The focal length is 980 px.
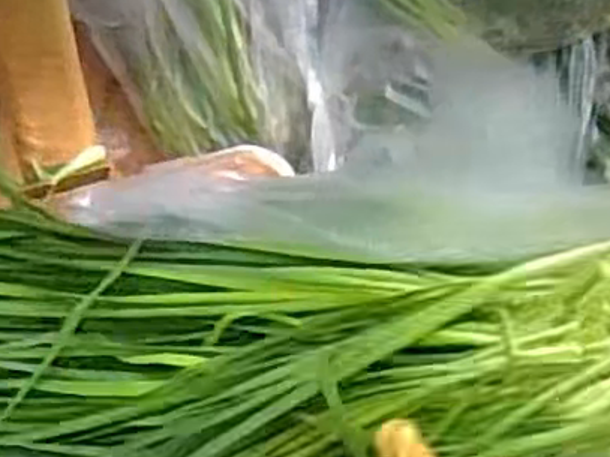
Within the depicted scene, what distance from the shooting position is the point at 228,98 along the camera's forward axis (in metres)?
0.81

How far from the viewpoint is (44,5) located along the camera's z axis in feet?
1.96

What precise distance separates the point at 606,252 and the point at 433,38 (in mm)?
317

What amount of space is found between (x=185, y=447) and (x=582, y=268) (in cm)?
20.2

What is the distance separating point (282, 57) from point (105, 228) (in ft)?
1.02

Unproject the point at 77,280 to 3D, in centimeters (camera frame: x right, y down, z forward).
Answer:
(-12.9, 2.9, 54.5)

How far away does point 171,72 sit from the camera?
2.769 feet

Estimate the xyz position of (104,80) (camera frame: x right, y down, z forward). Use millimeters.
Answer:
(-183, -135, 891)

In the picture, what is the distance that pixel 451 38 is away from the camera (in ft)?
2.40

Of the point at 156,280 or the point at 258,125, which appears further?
the point at 258,125

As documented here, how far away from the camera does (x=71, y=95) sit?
65.7cm

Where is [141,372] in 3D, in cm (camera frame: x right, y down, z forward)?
(-8.6, 7.5, 50.5)

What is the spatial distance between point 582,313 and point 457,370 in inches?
2.63

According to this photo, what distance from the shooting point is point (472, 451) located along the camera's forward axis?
423 millimetres

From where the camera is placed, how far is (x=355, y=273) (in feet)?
1.69

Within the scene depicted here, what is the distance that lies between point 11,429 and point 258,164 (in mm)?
240

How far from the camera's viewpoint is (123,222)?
21.10 inches

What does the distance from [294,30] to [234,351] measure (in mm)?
369

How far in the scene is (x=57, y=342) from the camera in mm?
521
